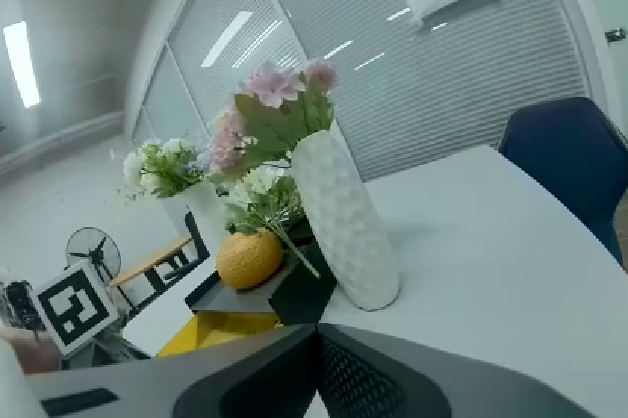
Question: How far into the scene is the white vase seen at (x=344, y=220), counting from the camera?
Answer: 21.8 cm

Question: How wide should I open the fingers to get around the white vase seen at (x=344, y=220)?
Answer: 6.6 cm

